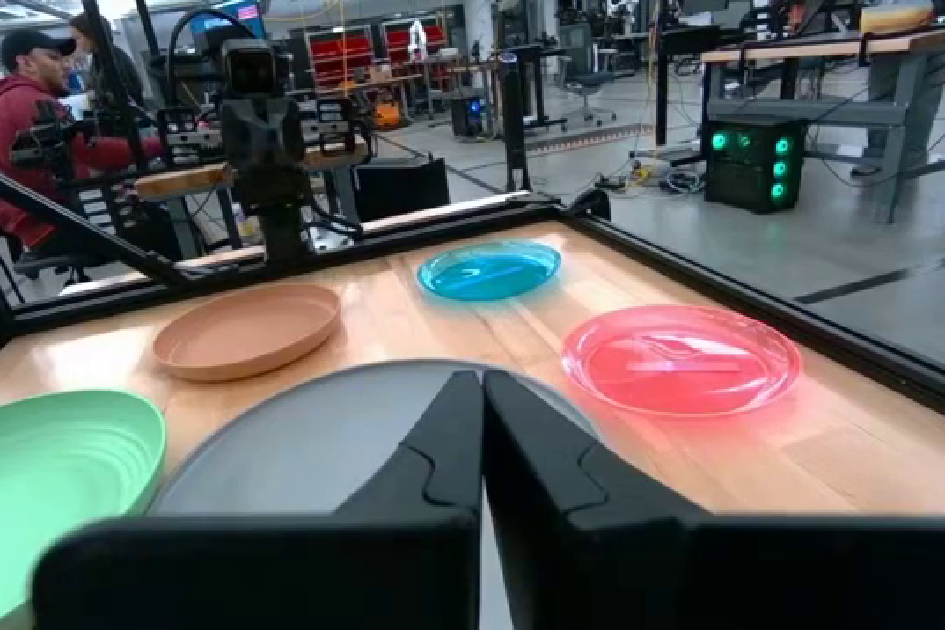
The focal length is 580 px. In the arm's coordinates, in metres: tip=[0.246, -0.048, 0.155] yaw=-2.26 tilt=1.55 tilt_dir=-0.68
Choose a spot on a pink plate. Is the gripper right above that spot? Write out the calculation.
Pink plate: at (664, 358)
Where the gripper would land: below the picture
Gap right in the picture ~ 0.153 m
Gap up in the picture ~ 0.297 m
Picture right, in the arm's axes = (cos(yaw), sin(yaw)) = (cos(-2.26), sin(-2.26)) = (-0.636, -0.772)
Picture up, in the arm's axes = (-sin(yaw), cos(yaw)) = (0.772, -0.636)
Move = gap right * picture right + gap up * picture up = 0.153 * (-0.636, -0.772) + 0.297 * (0.772, -0.636) = (0.132, -0.307) m
Target = tip + move = (0.246, -0.048) + (0.132, -0.307) = (0.378, -0.355) m
Distance to move = sqrt(0.132**2 + (-0.307)**2) = 0.334 m
Lined up (within 0.02 m)? 0.334 >= 0.02, so no
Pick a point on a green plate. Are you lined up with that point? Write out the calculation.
Green plate: at (39, 465)
Where the gripper would land: below the picture
Gap right in the picture ~ -0.323 m
Gap up in the picture ~ 0.259 m
Picture right, in the arm's axes = (cos(yaw), sin(yaw)) = (cos(-2.26), sin(-2.26)) = (-0.636, -0.772)
Picture up, in the arm's axes = (-sin(yaw), cos(yaw)) = (0.772, -0.636)
Move = gap right * picture right + gap up * picture up = -0.323 * (-0.636, -0.772) + 0.259 * (0.772, -0.636) = (0.405, 0.085) m
Target = tip + move = (0.246, -0.048) + (0.405, 0.085) = (0.651, 0.037) m
Distance to move = sqrt(0.405**2 + 0.085**2) = 0.414 m
Lined up (within 0.02 m)? 0.414 >= 0.02, so no
